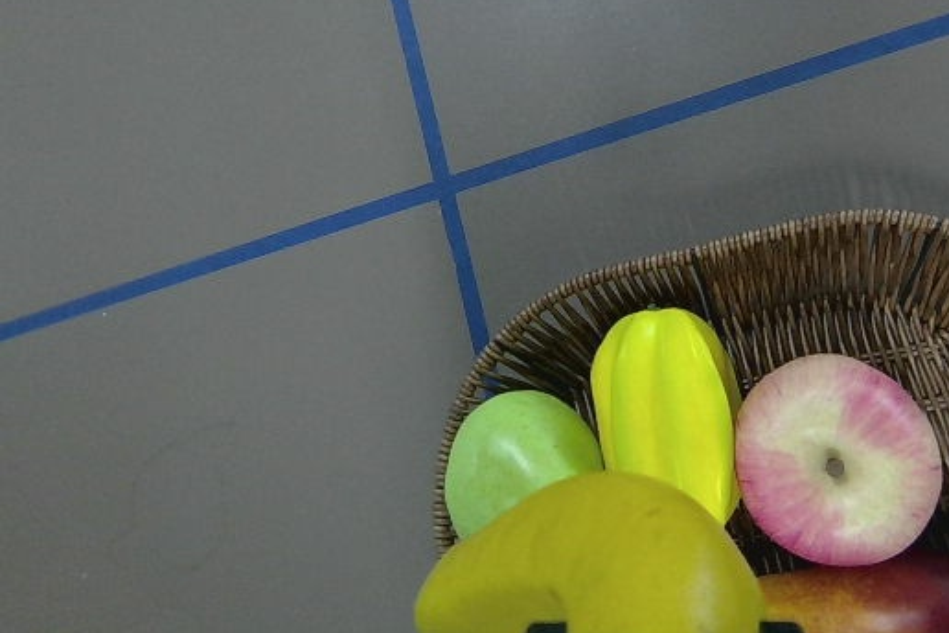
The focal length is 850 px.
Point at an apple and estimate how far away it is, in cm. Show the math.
Position in the image: (839, 471)
Edge pixels: (838, 356), (838, 563)
Size in the image = 563 − 356 = 207 px
Physical size ≈ 8.0 cm
Depth = focal length × physical size ÷ size in the image = 850 × 8.0 ÷ 207 = 32.9 cm
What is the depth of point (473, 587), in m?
0.221
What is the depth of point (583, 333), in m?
0.414
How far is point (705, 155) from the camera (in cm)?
43.4
